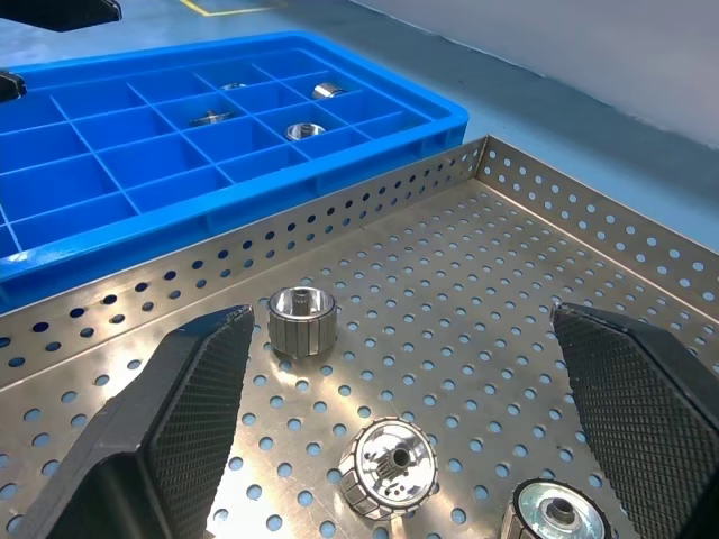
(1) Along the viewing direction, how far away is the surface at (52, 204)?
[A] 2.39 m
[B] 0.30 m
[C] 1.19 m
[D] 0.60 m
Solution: [B]
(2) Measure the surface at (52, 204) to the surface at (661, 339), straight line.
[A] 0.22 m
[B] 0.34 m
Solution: [B]
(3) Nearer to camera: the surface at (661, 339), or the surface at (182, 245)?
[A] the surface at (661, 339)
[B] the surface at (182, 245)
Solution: [A]
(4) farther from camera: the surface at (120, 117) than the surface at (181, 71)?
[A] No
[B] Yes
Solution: [A]
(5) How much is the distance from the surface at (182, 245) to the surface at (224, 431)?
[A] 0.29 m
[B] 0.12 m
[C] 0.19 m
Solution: [C]
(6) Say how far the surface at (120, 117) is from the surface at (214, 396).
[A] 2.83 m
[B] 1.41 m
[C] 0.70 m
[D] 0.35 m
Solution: [D]
